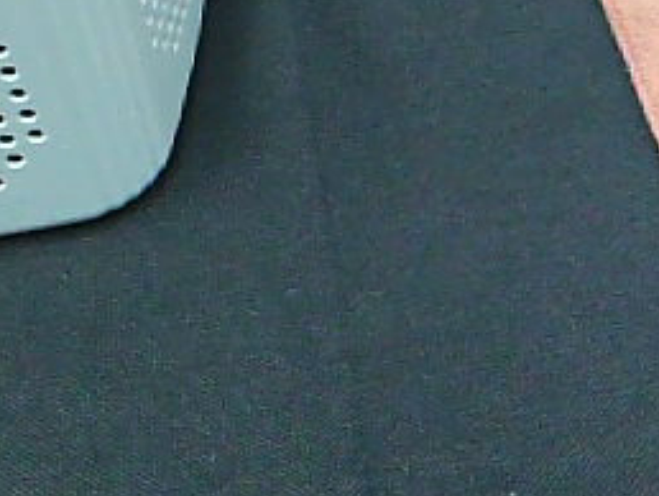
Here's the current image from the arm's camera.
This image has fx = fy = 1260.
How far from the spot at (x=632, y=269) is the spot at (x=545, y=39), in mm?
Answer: 128mm
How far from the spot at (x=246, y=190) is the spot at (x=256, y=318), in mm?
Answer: 62mm
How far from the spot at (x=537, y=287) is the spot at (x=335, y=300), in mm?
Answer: 73mm
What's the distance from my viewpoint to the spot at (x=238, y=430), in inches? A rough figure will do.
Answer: 17in
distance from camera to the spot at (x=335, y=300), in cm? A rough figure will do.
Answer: 45cm
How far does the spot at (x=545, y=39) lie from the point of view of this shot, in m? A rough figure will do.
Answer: 0.53m
